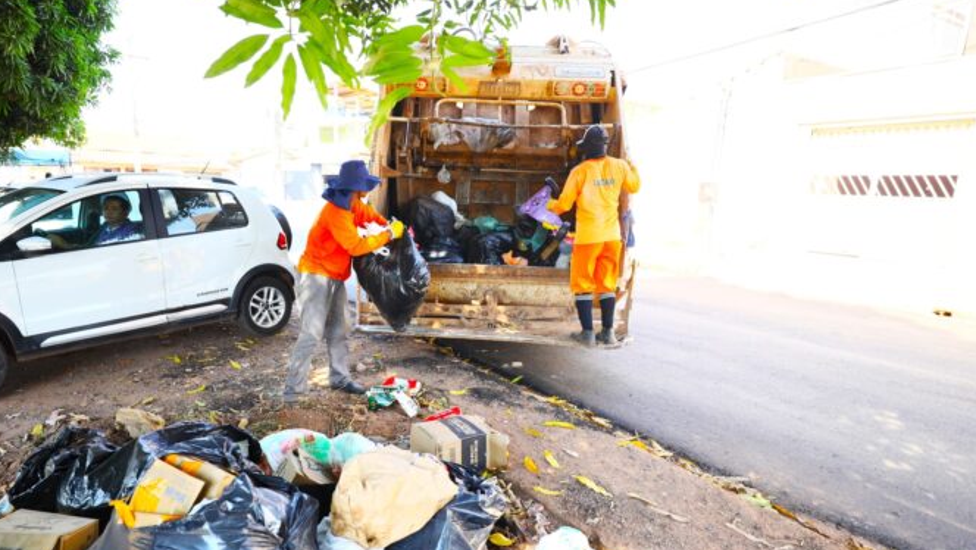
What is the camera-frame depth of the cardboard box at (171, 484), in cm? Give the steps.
Edges: (139, 481), (191, 507)
Actual size across the line of sight ≈ 18.8 cm
Size in pixels = sqrt((191 - 139)^2 + (507 - 481)^2) = 58 px
Focal length ≈ 600 px
Distance from the camera = focal length * actual size / size in pixels = 600 * 18.8 / 58 = 194.5 cm
